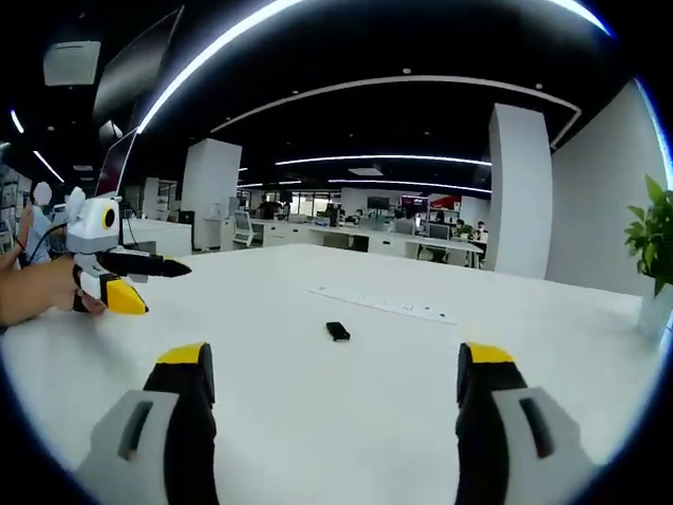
1. How far apart, point to point, are point (307, 234) and point (463, 326) in inches?
Roughly 100 inches.
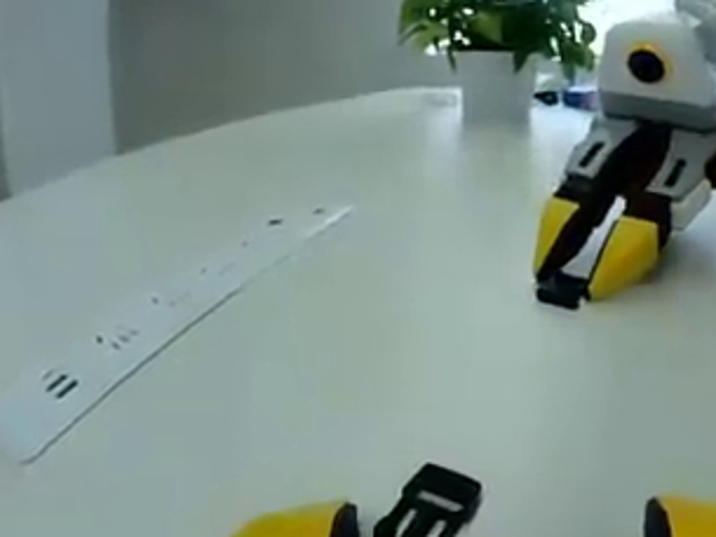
2. How far apart, point to point, are point (423, 507) and point (355, 48) in inches?
Roughly 96 inches.
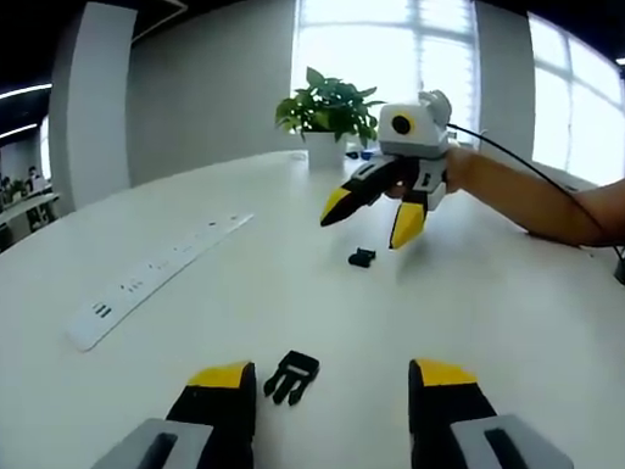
3. How far apart, point to point, are point (257, 386) and point (230, 233) in inches?
Roughly 9 inches.
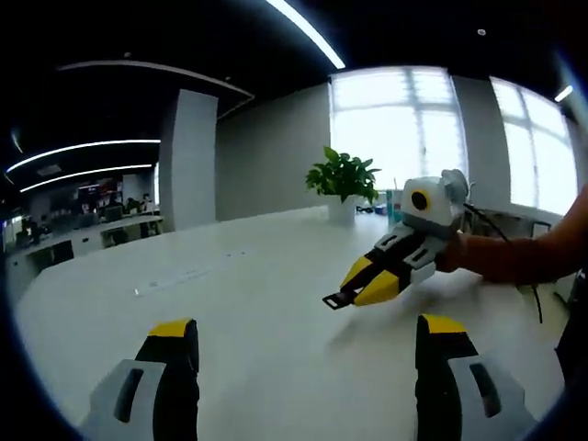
4. How far apart, point to point, are point (291, 333) and point (302, 265) in inches?
Roughly 8 inches.
